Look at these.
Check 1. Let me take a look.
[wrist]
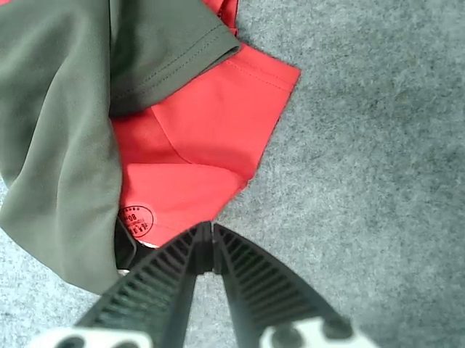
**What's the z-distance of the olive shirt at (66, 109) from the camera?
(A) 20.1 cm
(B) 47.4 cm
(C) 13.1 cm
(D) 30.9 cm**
A

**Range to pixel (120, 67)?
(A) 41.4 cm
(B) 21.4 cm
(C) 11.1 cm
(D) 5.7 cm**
B

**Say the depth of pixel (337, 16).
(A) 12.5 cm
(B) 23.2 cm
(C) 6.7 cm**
B

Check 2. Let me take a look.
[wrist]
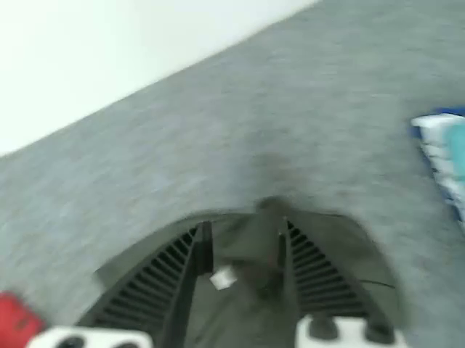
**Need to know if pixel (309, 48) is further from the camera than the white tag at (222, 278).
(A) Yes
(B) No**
A

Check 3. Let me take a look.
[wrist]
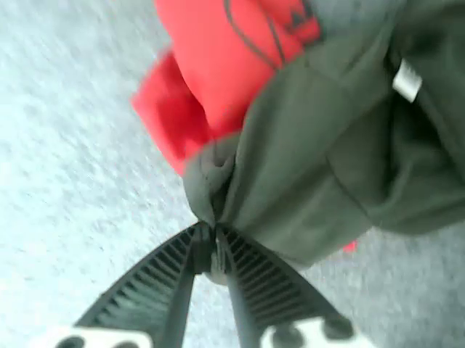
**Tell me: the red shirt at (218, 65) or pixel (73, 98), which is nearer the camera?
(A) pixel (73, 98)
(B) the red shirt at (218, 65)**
B

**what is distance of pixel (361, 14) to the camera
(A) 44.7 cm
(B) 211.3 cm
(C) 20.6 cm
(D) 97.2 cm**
C

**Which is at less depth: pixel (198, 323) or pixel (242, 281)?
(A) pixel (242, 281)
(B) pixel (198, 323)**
A

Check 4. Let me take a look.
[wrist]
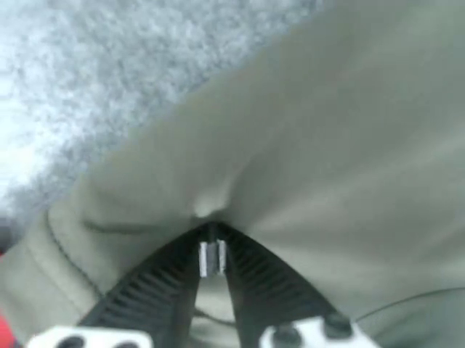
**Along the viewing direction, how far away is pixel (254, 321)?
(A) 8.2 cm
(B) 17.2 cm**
A

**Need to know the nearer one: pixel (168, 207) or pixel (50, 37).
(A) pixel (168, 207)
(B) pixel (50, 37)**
B

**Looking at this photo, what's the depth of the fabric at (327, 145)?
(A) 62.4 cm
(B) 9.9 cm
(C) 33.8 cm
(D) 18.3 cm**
B

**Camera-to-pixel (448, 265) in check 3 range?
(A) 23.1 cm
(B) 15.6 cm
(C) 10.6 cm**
A

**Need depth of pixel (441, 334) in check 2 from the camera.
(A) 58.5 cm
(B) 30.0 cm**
B

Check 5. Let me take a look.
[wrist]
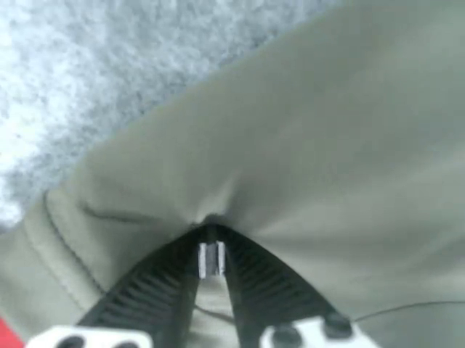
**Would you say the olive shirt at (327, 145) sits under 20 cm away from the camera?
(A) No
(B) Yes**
B

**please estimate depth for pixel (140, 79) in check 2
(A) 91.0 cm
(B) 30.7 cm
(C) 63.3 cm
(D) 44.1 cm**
D

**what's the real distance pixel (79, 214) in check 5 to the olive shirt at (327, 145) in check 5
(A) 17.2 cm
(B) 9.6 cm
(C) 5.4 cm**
B

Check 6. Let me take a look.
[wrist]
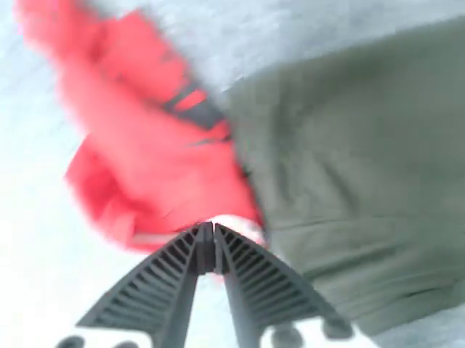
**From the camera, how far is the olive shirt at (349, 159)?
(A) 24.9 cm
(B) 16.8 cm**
A

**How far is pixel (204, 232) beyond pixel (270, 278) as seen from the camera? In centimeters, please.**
2.9 cm

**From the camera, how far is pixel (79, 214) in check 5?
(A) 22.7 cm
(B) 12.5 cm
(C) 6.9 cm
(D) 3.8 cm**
B

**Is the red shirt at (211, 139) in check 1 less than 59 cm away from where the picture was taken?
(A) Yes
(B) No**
A

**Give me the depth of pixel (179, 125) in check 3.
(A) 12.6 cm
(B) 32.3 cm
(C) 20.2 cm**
C

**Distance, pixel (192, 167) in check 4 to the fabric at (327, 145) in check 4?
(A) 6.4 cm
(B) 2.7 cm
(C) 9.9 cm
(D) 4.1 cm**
D

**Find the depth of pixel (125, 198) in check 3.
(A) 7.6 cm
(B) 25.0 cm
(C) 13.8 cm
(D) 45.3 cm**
B

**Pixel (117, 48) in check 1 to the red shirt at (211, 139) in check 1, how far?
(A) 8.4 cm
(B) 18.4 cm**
A

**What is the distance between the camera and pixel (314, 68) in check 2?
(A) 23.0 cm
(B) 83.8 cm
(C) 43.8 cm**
C

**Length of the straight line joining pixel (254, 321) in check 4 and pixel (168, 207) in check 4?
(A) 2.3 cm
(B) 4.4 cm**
B

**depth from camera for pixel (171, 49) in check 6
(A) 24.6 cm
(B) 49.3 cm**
A

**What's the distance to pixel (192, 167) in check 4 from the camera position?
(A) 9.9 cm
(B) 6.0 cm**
A

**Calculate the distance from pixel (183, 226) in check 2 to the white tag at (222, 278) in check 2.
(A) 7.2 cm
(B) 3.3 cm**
A

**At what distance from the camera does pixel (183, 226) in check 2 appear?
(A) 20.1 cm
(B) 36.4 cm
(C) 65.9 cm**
B

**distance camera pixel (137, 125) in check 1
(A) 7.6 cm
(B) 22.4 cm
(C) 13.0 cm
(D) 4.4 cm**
B

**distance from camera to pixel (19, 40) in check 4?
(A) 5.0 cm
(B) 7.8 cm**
B

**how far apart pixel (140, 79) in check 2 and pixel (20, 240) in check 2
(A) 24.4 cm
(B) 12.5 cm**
A

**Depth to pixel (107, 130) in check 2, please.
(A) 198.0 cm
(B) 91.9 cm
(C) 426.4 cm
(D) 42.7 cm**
D

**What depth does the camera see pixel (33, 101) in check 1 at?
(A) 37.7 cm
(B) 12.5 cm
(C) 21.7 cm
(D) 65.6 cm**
C

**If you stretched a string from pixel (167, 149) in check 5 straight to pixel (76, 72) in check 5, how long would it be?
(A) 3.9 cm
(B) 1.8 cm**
A

